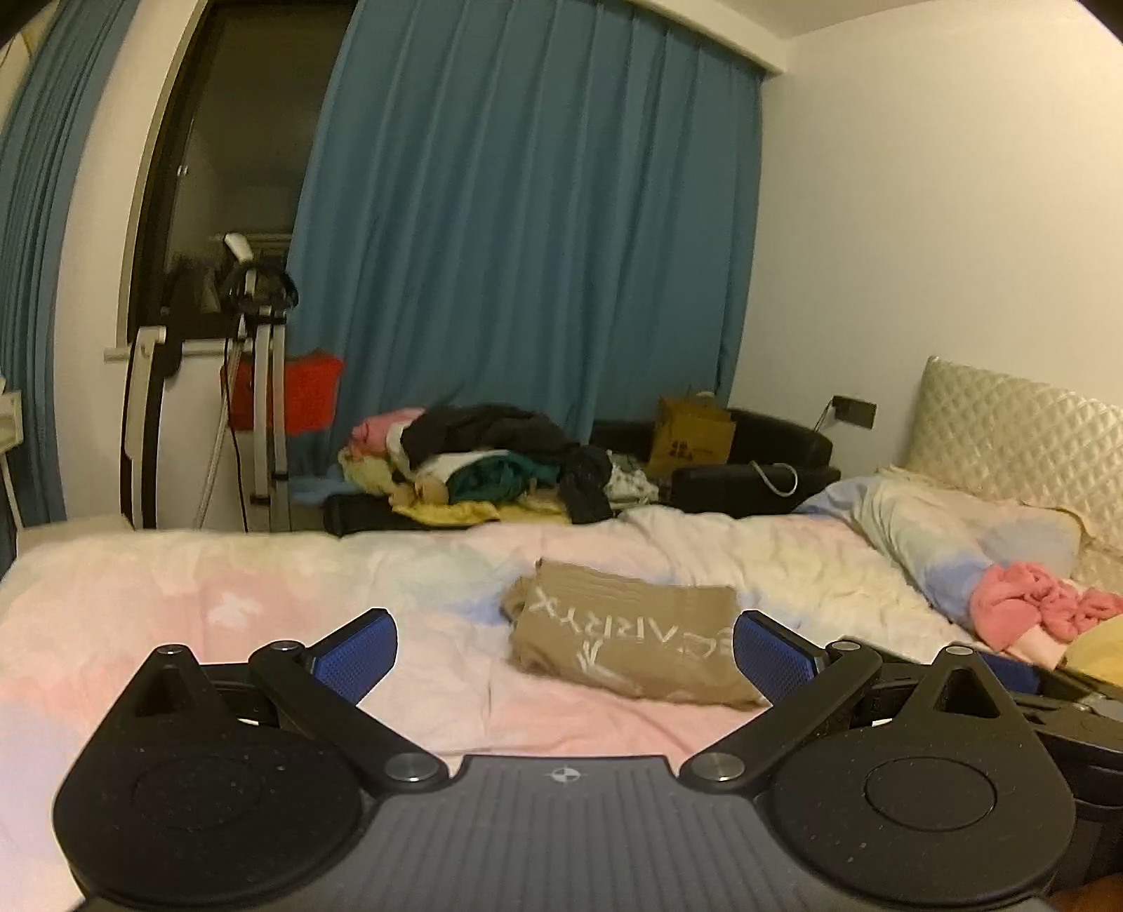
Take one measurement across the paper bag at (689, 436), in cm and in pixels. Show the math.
Actual span: about 30.2 cm
Endpoints: (654, 430), (731, 445)
Span in the image = sqrt((731 - 654)^2 + (445 - 430)^2) = 78 px
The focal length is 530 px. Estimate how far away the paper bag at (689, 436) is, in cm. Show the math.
Distance = focal length * actual span / span in the image = 530 * 30.2 / 78 = 205.2 cm
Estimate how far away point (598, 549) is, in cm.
79.2
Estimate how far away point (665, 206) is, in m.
1.901
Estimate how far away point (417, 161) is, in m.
1.443
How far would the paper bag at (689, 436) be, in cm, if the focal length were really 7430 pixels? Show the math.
Distance = focal length * actual span / span in the image = 7430 * 30.2 / 78 = 2876.7 cm
